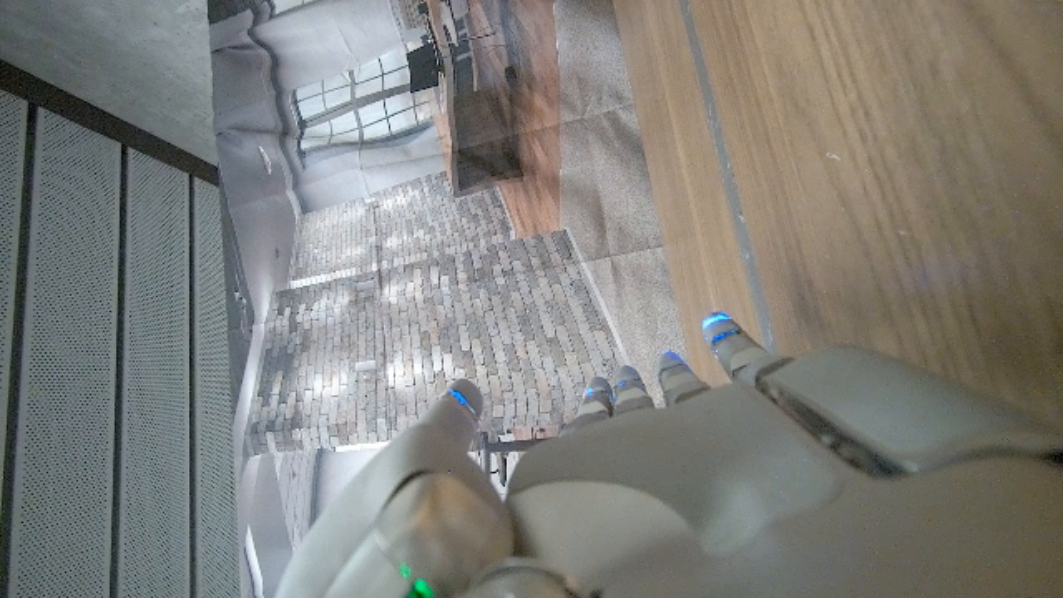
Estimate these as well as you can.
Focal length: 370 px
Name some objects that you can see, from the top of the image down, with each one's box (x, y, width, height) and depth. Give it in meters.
- black monitor: [407, 43, 33, 50]; 0.673 m
- grid window: [294, 50, 138, 104]; 0.691 m
- gray perforated metal panel: [118, 151, 71, 445]; 1.131 m
- gray perforated metal panel: [193, 179, 46, 417]; 1.282 m

